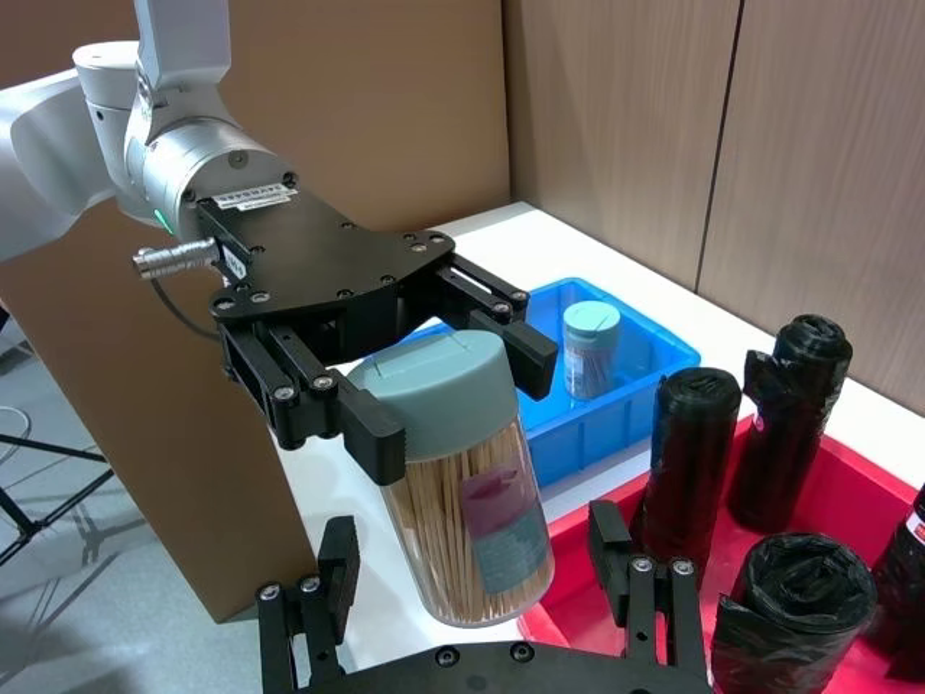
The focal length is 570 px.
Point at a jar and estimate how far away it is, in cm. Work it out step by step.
Pixel: (464, 506)
Edges: (420, 338), (498, 620)
Apparent size = √((498 − 420)² + (620 − 338)²) = 293 px
Real size ≈ 8.8 cm
Distance = focal length × real size / apparent size = 570 × 8.8 / 293 = 17.1 cm
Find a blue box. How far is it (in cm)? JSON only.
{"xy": [573, 433], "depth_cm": 43.5}
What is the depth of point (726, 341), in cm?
58.9
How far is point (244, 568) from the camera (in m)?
1.038
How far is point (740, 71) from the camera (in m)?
0.521
